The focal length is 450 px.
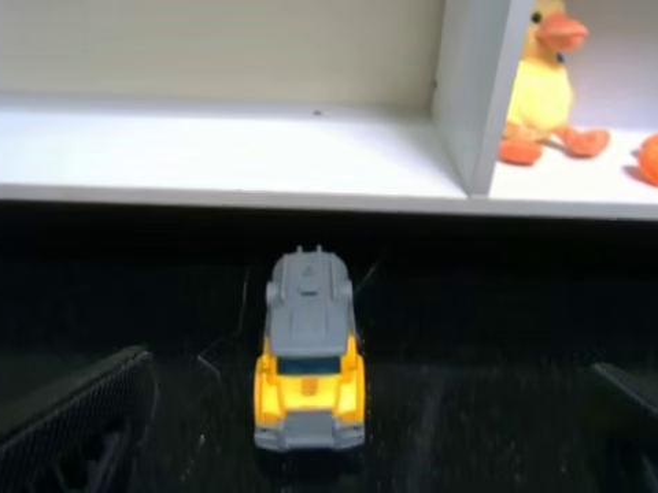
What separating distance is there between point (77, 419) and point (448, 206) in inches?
10.21

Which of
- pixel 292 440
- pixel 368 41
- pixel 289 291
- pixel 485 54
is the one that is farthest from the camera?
pixel 368 41

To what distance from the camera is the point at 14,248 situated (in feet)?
1.313

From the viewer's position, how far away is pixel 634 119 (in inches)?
15.99

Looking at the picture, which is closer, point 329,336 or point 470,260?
point 329,336

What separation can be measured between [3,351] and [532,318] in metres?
0.372

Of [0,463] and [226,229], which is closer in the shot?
[0,463]

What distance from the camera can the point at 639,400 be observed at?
0.077 metres

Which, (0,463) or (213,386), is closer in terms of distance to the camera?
(0,463)

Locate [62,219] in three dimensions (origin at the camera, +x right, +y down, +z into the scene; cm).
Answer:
(-26.0, -2.6, 44.1)

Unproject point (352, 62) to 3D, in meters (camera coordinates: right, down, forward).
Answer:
(0.024, -0.178, 0.428)

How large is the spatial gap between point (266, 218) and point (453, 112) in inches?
7.99

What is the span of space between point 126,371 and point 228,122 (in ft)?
1.109

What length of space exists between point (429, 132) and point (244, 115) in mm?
170

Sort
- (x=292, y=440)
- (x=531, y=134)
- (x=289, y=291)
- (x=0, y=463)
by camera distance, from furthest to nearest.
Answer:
1. (x=531, y=134)
2. (x=289, y=291)
3. (x=292, y=440)
4. (x=0, y=463)

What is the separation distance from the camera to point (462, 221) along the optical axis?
17.45 inches

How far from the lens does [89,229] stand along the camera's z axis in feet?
1.403

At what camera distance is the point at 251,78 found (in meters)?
0.442

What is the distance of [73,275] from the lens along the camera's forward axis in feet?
1.211

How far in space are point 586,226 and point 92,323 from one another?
1.470 feet

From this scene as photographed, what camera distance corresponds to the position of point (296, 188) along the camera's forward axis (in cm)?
29.7

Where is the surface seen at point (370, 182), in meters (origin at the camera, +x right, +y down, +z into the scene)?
(0.029, -0.044, 0.308)

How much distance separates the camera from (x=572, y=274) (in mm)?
373
